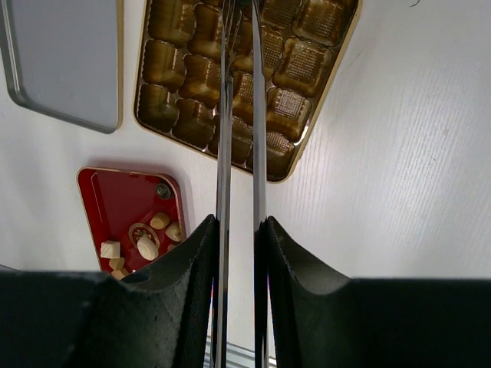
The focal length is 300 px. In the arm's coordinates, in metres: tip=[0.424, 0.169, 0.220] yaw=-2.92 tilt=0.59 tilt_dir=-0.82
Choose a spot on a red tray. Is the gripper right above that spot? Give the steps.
Red tray: pixel (120, 199)
Spot straight below the gripper: (293, 149)
Error right in the image ~ -0.262 m
Error up in the image ~ -0.114 m
Image right, in the arm's axes = (cos(yaw), sin(yaw)) = (cos(-2.92), sin(-2.92)) = (-0.976, -0.220)
Image up, in the arm's axes = (-sin(yaw), cos(yaw)) = (0.220, -0.976)
Move = error right * image right + error up * image up = -0.262 * (-0.976, -0.220) + (-0.114) * (0.220, -0.976) = (0.231, 0.169) m
Target = tip + move = (0.424, 0.169) + (0.231, 0.169) = (0.655, 0.338) m
Length of the move = sqrt(0.231**2 + 0.169**2) = 0.286 m
Lined up (within 0.02 m)? 0.286 >= 0.02, so no
